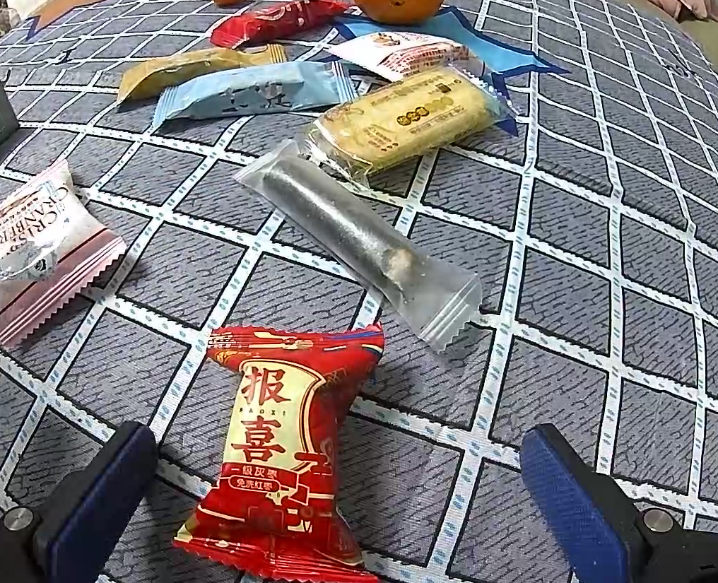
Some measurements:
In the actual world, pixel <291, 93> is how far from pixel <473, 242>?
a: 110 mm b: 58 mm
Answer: a
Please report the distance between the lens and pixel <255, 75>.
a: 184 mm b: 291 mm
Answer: a
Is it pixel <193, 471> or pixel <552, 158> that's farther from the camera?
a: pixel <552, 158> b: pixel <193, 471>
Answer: a
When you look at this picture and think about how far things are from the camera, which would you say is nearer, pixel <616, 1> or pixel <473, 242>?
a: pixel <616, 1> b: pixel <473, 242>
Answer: b
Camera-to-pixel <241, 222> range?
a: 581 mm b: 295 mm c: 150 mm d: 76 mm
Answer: c
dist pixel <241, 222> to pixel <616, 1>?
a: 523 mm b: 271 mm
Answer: a
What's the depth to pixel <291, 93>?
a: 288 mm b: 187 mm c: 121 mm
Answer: b
